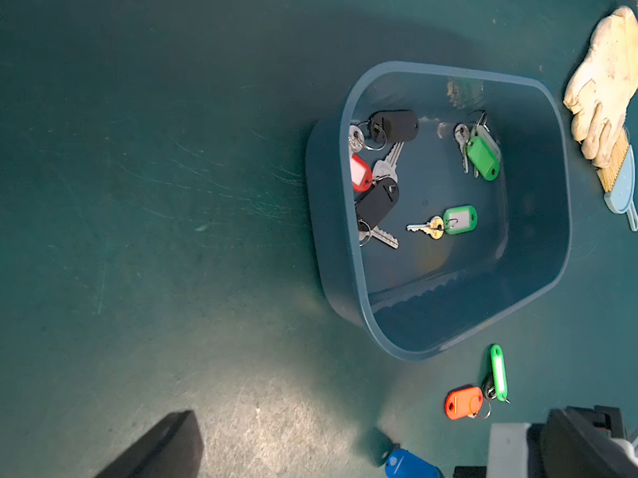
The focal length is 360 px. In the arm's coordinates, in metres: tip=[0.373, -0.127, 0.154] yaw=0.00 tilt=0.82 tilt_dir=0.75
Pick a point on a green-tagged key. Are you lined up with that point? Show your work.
Green-tagged key: at (460, 218)
Where the gripper would land, going straight down: (220, 307)
Offset right in the image ≈ 0.202 m
Offset up in the image ≈ 0.047 m
Image right, in the arm's axes = (cos(yaw), sin(yaw)) = (cos(0.00), sin(0.00)) = (1.000, 0.000)
Image up, in the arm's axes = (-sin(yaw), cos(yaw)) = (0.000, 1.000)
Move = offset right · image right + offset up · image up = 0.202 · (1.000, 0.000) + 0.047 · (0.000, 1.000) = (0.202, 0.047) m
Target = tip + move = (0.373, -0.127) + (0.202, 0.047) = (0.575, -0.080) m
Distance to move = √(0.202² + 0.047²) = 0.207 m
Lined up (within 0.02 m)? 0.207 ≥ 0.02, so no
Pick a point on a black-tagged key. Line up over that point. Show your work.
Black-tagged key: at (394, 125)
Where the gripper would land, going straight down: (220, 307)
Offset right in the image ≈ 0.123 m
Offset up in the image ≈ 0.114 m
Image right, in the arm's axes = (cos(yaw), sin(yaw)) = (cos(0.00), sin(0.00)) = (1.000, 0.000)
Image up, in the arm's axes = (-sin(yaw), cos(yaw)) = (0.000, 1.000)
Move = offset right · image right + offset up · image up = 0.123 · (1.000, 0.000) + 0.114 · (0.000, 1.000) = (0.123, 0.114) m
Target = tip + move = (0.373, -0.127) + (0.123, 0.114) = (0.496, -0.013) m
Distance to move = √(0.123² + 0.114²) = 0.168 m
Already lined up (within 0.02 m)? 0.168 ≥ 0.02, so no
